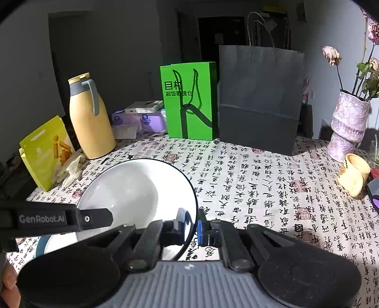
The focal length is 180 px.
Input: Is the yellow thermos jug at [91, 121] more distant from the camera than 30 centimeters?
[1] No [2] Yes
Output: 2
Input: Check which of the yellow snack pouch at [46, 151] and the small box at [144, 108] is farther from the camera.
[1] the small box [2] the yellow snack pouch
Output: 1
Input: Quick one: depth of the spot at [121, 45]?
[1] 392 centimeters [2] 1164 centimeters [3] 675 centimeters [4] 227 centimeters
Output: 4
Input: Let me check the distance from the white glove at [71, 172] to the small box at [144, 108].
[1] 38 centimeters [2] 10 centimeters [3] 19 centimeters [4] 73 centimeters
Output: 1
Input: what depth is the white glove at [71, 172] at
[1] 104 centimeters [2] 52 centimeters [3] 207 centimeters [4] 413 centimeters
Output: 2
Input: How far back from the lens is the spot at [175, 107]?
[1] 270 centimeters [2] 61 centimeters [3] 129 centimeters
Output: 2
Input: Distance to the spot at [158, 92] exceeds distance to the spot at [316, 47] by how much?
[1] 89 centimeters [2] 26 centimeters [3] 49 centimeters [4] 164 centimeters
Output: 4
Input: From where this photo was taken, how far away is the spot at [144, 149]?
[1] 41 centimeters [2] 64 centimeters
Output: 2
